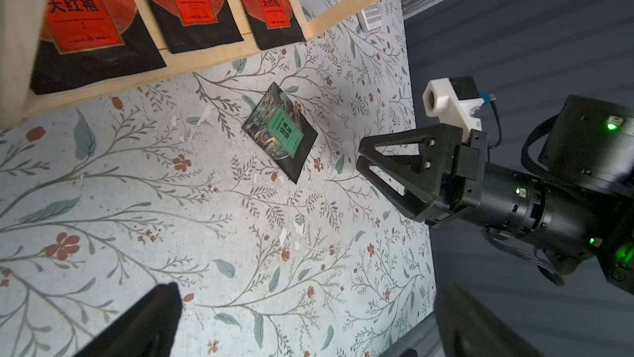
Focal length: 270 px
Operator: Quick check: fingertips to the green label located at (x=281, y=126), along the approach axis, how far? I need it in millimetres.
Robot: Estimated 226 mm.
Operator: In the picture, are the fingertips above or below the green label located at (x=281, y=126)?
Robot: In the picture, the fingertips are below the green label located at (x=281, y=126).
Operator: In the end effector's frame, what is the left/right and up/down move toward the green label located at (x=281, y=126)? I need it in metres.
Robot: Move the gripper 0.026 m left and 0.039 m down.
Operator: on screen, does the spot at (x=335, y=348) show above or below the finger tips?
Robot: The spot at (x=335, y=348) appears below the finger tips in the photo.
